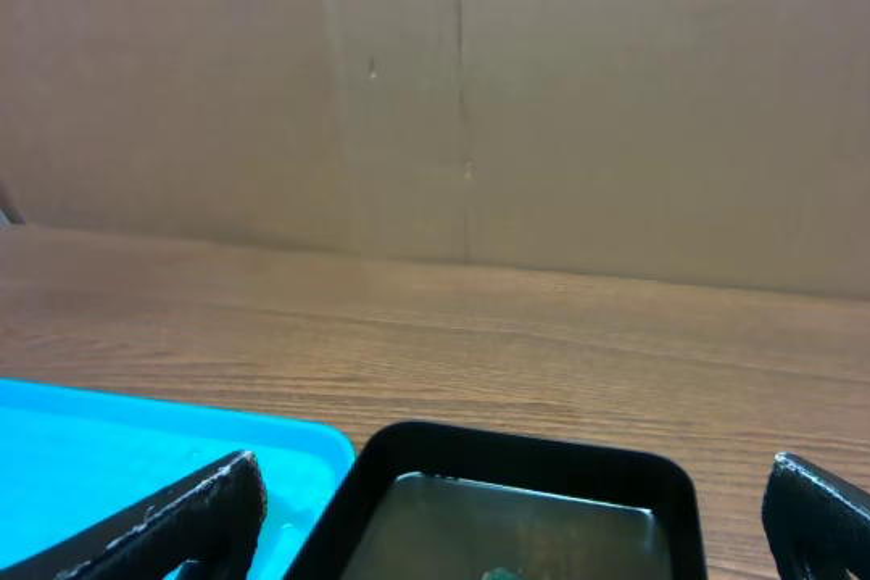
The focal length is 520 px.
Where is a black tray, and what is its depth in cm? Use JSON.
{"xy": [463, 501], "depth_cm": 31.5}
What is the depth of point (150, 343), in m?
0.478
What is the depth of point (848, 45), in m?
0.476
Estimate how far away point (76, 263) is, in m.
0.648
